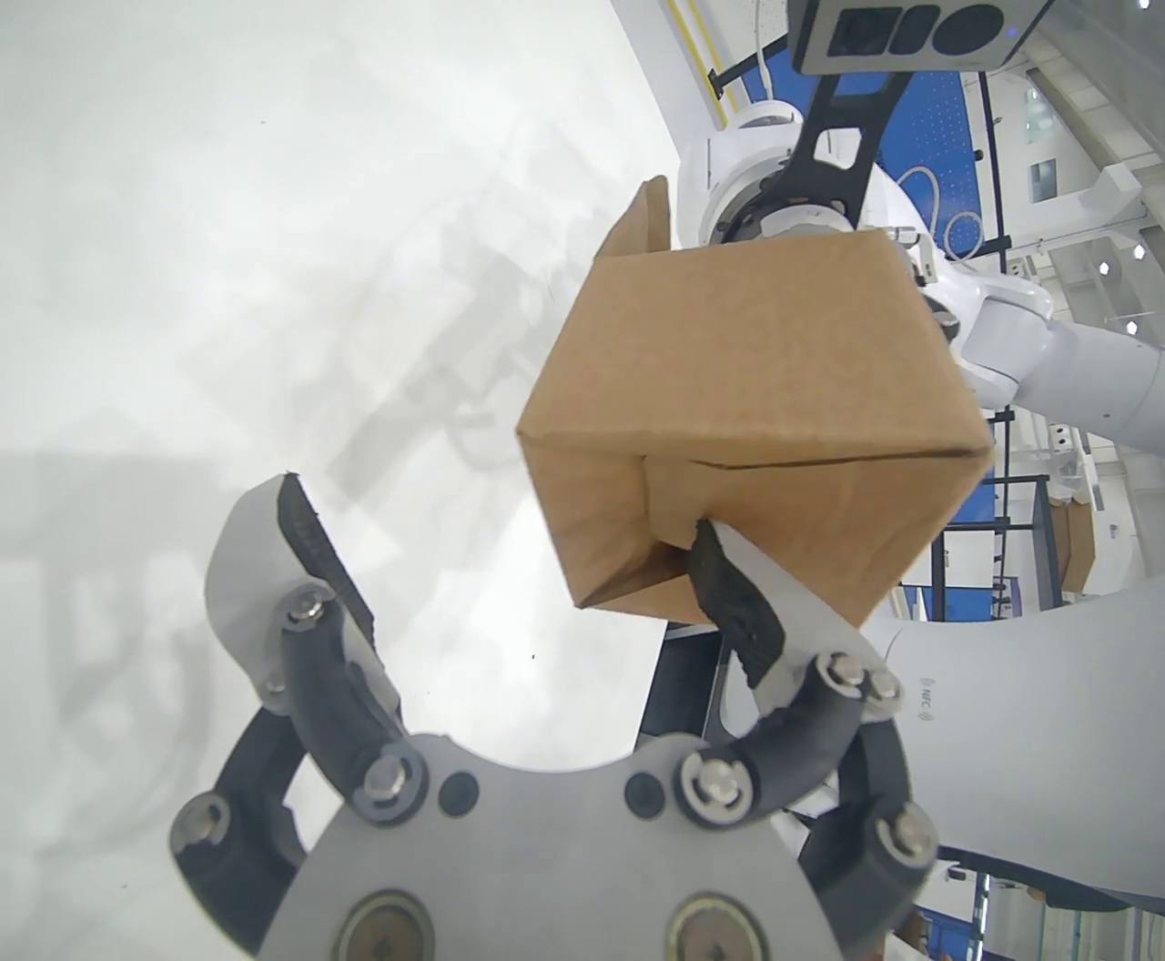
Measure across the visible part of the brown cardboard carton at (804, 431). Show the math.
True size ≈ 8.2 cm
Endpoints: (523, 451), (983, 420)
Apparent size = √((983 - 523)² + (451 - 420)²) = 461 px
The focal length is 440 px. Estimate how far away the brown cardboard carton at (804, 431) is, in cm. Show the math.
Distance from the camera = focal length × true size / apparent size = 440 × 8.2 / 461 = 7.8 cm
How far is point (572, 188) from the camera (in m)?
0.353
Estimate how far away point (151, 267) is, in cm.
15.5
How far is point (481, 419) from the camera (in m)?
0.273
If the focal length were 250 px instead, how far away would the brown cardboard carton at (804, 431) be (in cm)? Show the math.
Distance from the camera = focal length × true size / apparent size = 250 × 8.2 / 461 = 4.4 cm
